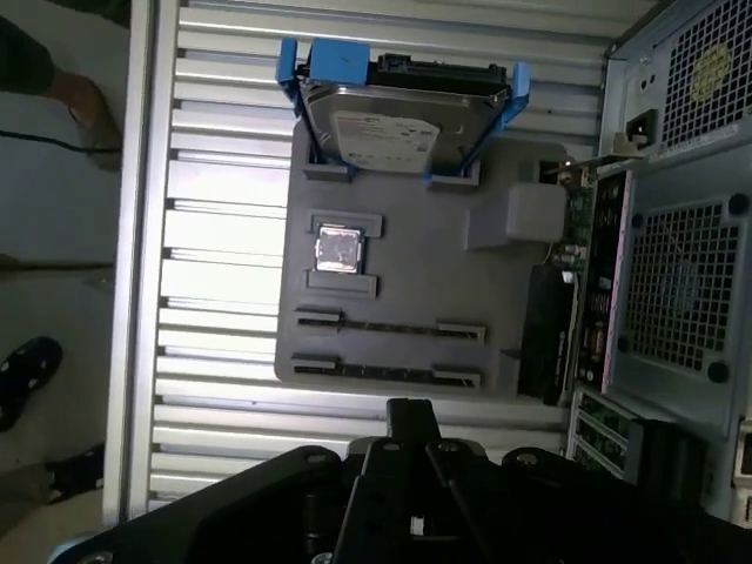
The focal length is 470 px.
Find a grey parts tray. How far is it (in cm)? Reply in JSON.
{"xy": [429, 310], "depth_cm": 36.8}
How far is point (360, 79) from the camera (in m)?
0.211
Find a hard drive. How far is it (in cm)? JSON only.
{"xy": [390, 114], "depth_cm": 24.1}
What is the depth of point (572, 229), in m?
0.301
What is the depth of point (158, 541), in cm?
7.7
